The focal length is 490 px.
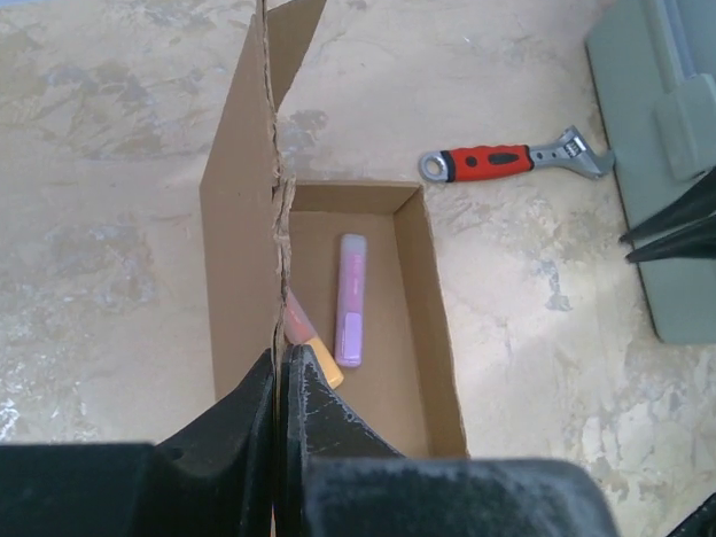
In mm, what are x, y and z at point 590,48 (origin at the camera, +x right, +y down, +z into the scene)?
(291, -277, 645)

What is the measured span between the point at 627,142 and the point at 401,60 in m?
0.275

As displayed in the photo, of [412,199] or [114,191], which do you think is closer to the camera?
[114,191]

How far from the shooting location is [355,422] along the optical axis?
91mm

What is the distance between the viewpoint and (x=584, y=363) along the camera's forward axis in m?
0.524

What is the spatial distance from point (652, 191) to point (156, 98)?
20.38 inches

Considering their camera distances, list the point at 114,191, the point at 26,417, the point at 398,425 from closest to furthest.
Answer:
the point at 26,417, the point at 114,191, the point at 398,425

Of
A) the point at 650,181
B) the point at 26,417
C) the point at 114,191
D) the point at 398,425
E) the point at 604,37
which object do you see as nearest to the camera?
the point at 26,417

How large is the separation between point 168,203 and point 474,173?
1.001ft

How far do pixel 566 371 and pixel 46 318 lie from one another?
0.478m

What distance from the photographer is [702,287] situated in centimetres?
50.5

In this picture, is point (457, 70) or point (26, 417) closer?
point (26, 417)

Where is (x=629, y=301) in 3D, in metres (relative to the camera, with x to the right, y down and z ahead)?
(0.298, 0.036, 0.569)

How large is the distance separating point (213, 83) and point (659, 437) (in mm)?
574

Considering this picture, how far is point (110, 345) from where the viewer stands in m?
0.366

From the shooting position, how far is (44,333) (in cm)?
35.1

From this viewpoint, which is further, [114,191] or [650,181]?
[650,181]

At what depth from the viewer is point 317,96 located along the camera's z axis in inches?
19.43

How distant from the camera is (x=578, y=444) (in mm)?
496

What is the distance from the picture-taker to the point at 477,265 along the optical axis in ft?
1.668

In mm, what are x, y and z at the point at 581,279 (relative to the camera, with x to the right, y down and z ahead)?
(239, 12, 552)

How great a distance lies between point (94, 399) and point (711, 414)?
624 mm

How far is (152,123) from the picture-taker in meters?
0.424
